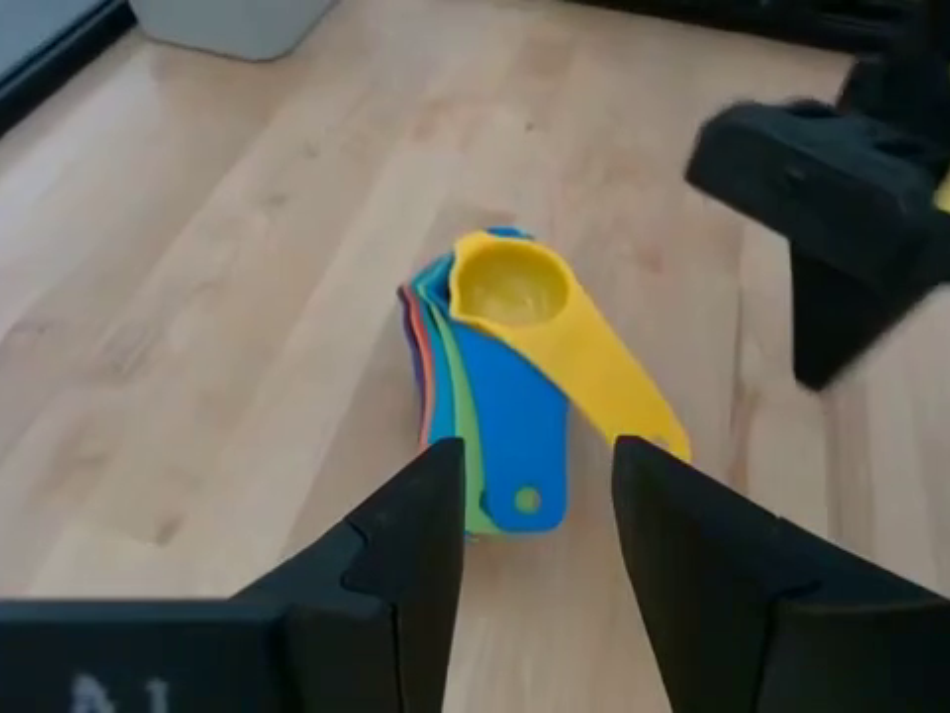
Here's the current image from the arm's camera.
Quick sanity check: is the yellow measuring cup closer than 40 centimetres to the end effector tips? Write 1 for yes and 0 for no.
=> 1
